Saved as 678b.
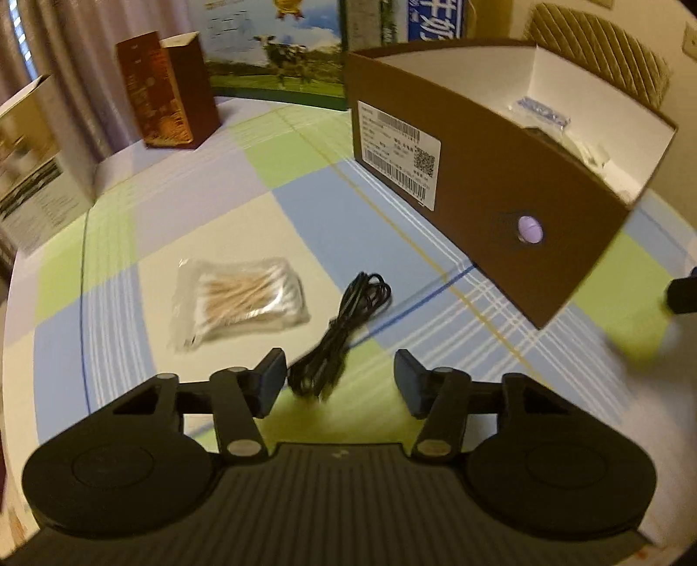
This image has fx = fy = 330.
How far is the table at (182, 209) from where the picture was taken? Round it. about 30 centimeters
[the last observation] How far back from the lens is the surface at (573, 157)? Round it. about 25 centimeters
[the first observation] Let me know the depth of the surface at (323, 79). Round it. about 37 centimeters
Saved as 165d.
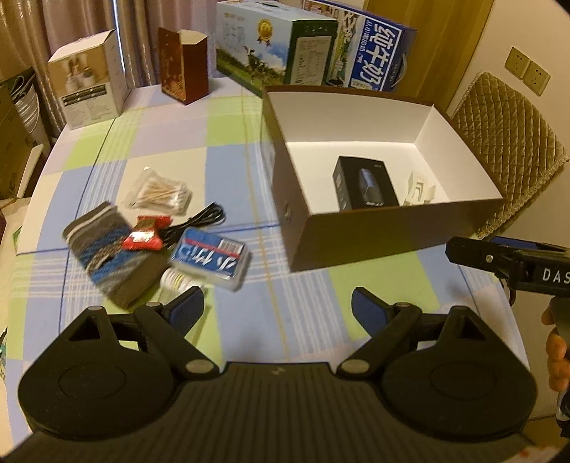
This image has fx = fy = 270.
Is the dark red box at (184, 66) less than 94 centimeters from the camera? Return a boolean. true
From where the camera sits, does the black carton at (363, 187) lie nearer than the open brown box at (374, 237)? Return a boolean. false
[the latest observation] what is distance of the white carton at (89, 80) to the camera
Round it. about 37 centimeters
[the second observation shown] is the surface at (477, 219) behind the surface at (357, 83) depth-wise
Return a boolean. false
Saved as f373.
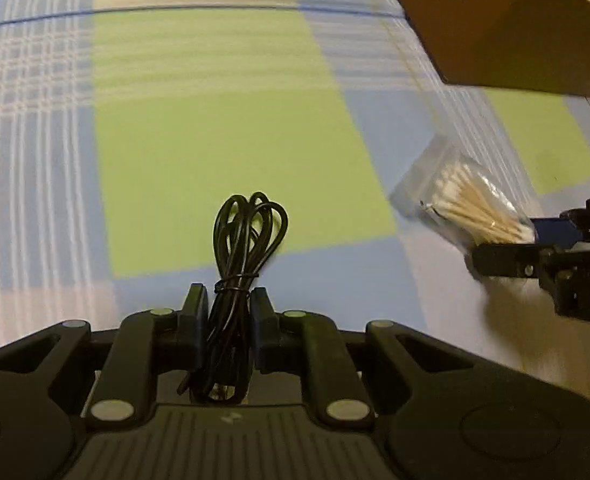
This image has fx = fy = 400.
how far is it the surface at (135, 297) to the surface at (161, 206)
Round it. about 5 centimeters
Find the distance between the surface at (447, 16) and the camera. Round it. about 25 centimeters
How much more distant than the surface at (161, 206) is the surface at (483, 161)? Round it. about 8 centimeters
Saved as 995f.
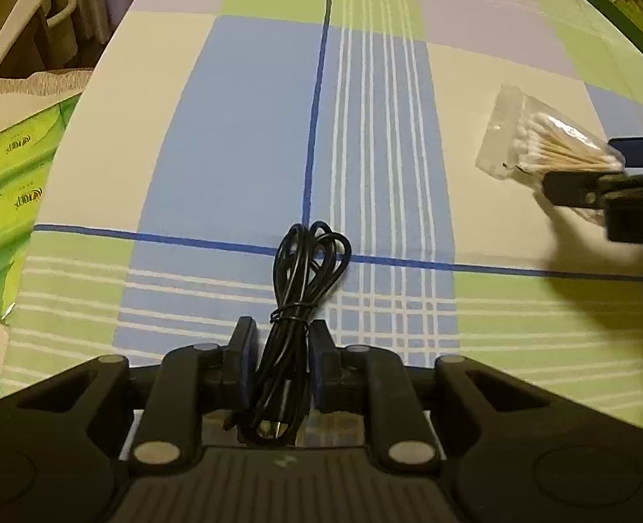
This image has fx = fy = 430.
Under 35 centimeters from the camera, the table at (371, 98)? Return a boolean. true
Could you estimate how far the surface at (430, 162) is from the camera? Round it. about 22 centimeters
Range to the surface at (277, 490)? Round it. about 6 centimeters
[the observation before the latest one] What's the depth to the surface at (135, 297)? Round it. about 17 centimeters
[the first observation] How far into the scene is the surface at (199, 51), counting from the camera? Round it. about 30 centimeters
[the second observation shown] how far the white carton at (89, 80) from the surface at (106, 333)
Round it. about 55 centimeters
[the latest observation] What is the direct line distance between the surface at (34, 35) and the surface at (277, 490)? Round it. about 121 centimeters
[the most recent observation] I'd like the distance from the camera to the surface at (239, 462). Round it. about 6 centimeters
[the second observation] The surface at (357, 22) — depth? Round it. about 44 centimeters
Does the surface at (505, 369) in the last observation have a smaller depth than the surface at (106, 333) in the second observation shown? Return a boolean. false
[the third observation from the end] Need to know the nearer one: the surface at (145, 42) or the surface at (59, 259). the surface at (59, 259)
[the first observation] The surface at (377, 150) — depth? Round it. about 28 centimeters
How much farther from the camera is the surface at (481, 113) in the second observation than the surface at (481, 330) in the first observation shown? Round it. 43 centimeters
